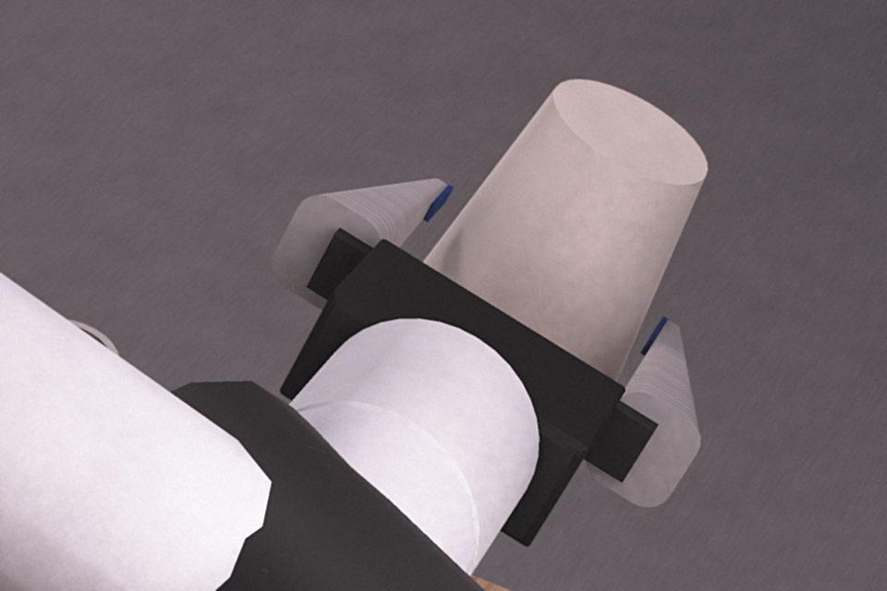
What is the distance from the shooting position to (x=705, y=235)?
2842 mm

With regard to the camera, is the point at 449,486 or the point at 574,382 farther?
the point at 574,382

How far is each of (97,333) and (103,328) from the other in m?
1.541

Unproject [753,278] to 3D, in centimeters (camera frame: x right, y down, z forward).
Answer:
(31.4, -1.7, 278.7)

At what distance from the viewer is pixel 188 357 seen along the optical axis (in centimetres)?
267.2

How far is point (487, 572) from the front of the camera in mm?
2449

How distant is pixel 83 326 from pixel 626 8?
205.7 cm

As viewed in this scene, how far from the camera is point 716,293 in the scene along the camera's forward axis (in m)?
2.767

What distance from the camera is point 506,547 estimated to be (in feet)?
8.122

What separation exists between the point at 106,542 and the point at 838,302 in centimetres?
212.3

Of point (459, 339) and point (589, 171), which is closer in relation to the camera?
point (459, 339)

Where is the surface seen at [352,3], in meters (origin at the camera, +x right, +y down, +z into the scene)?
(-0.105, -0.337, 3.171)

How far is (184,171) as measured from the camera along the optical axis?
2910mm

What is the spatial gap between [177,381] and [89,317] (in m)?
0.135

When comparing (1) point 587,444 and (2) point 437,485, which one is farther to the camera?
(1) point 587,444

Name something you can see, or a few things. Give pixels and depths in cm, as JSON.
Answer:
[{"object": "cup", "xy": [578, 221], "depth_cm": 97.1}]

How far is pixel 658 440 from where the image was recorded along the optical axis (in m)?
0.917

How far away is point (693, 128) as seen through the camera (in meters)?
2.990
